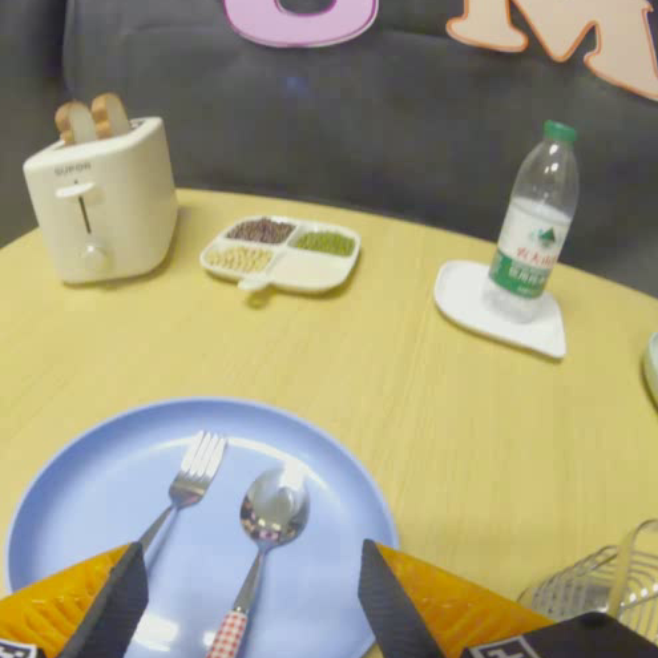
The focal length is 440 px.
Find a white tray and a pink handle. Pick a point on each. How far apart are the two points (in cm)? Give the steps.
White tray: at (311, 273), depth ~ 42.1 cm
Pink handle: at (222, 648), depth ~ 17.0 cm
Gap in the image plane ~ 27.7 cm
Depth gap = 42.1 - 17.0 = 25.1 cm
Total distance = sqrt(gap in the image plane**2 + depth gap**2) = sqrt(27.7**2 + 25.1**2) = 37.4 cm
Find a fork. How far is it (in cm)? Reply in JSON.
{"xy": [198, 465], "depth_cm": 25.8}
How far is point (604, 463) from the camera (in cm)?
25.3
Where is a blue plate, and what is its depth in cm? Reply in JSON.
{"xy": [92, 501], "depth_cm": 23.9}
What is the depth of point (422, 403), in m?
0.306
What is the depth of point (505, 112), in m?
0.407
